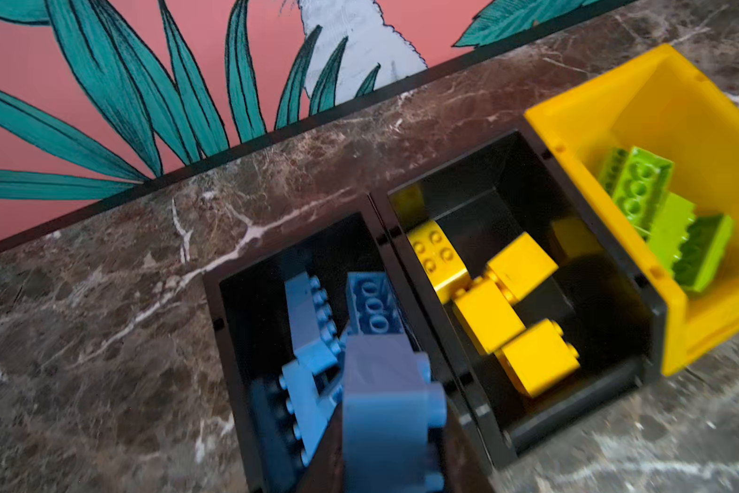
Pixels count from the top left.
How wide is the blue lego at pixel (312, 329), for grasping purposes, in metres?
About 0.028m

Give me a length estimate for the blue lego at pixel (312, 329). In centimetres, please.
About 7.0cm

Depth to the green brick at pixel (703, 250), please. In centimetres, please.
About 22.3cm

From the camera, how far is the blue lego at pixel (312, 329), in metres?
About 0.212m

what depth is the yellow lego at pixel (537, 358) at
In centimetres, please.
About 20.9cm

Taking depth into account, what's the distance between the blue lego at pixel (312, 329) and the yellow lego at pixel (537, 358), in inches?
About 5.9in

